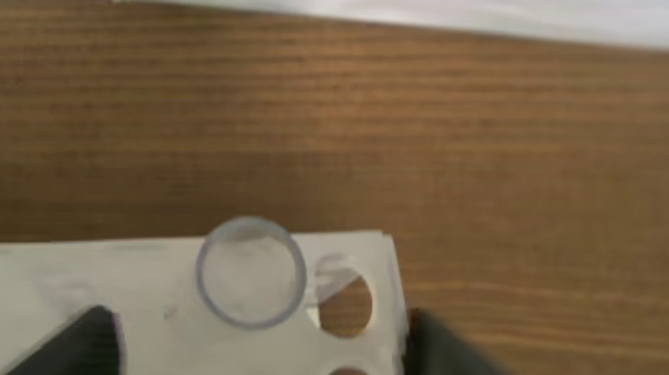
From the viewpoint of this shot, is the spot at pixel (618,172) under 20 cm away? no
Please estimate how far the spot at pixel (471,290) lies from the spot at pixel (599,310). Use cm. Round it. around 6 cm
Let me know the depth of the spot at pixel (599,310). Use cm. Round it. around 25 cm
